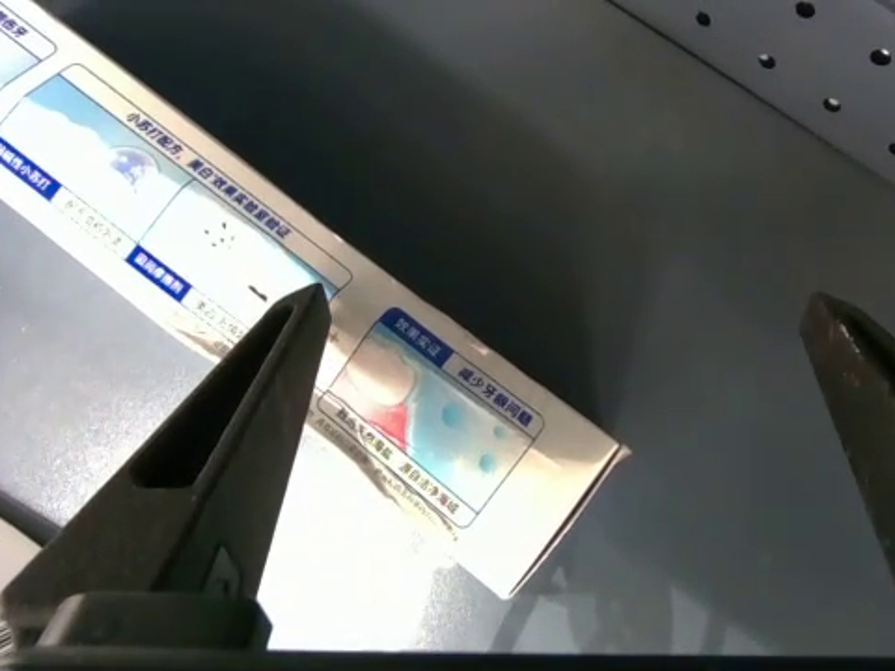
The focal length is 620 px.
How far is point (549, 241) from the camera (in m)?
0.20
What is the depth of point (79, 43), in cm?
15.1
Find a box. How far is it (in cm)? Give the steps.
Pixel: (467, 446)
Endpoints: (186, 343), (292, 203)
Apparent size = √((292 − 186)² + (343 − 203)²) = 176 px
Actual size ≈ 3.9 cm
Depth = focal length × actual size / apparent size = 620 × 3.9 / 176 = 13.7 cm
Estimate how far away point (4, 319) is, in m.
0.18
